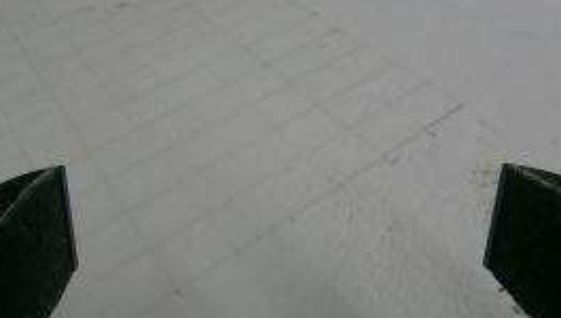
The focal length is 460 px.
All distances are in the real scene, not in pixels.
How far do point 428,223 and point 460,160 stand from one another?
0.035 meters

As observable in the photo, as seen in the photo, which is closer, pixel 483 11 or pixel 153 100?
pixel 153 100

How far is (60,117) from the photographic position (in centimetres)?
20.7

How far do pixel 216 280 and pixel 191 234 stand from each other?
0.070 ft

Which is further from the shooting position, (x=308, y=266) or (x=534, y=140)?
(x=534, y=140)

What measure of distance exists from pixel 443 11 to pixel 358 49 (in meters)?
0.058

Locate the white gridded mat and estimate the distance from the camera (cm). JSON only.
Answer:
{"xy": [259, 126], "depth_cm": 20.1}

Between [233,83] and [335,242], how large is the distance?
3.84 inches

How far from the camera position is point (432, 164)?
185 mm

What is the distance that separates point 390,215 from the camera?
0.554 ft

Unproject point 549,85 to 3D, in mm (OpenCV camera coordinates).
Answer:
(117, -32, 215)

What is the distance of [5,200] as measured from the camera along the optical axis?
7.2cm

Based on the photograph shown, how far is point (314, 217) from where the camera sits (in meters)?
0.168

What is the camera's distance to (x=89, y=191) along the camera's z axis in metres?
0.177

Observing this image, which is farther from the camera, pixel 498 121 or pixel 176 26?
pixel 176 26

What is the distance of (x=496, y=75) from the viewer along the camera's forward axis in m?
0.221

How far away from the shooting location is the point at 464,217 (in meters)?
0.168

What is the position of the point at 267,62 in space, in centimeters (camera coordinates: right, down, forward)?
(-0.7, -4.8, 23.1)
